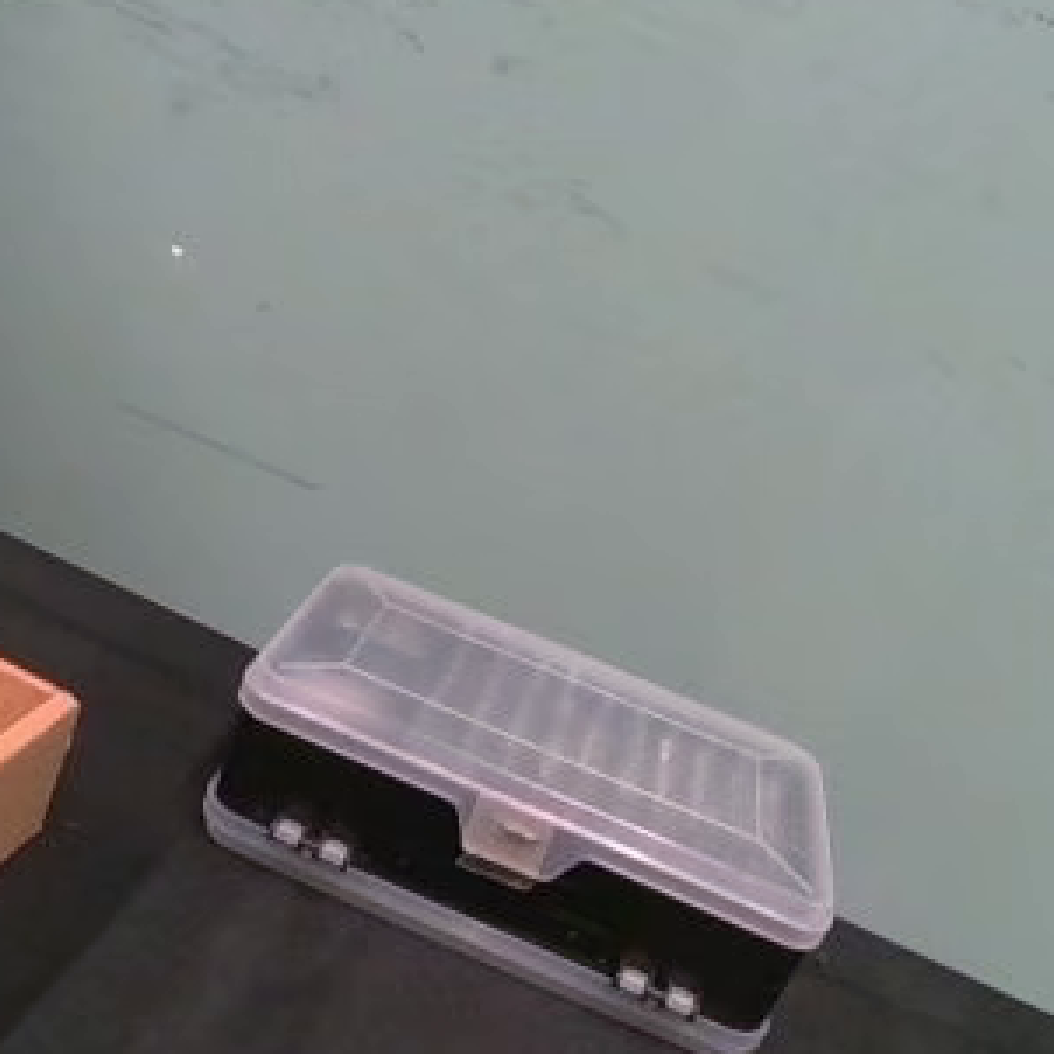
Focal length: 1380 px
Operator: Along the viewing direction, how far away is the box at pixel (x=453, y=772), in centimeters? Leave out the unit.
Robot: 33.4
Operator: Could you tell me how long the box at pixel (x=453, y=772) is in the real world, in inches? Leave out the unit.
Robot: 5.9
